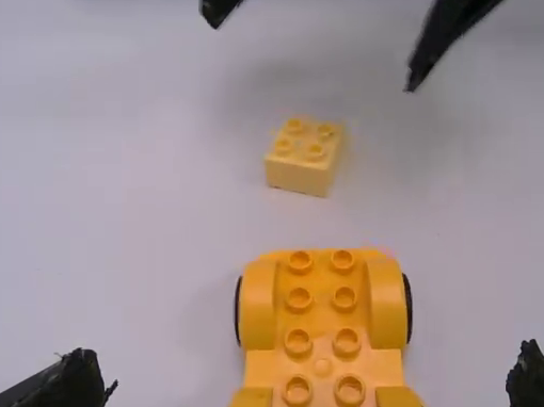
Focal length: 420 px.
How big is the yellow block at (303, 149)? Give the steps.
Actual span ≈ 3.8 cm
Endpoints: (296, 190), (310, 119)
Span in the image = √((310 − 296)² + (190 − 119)²) = 72 px
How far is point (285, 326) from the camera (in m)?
0.142
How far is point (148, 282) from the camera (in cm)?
18.1
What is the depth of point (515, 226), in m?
0.192
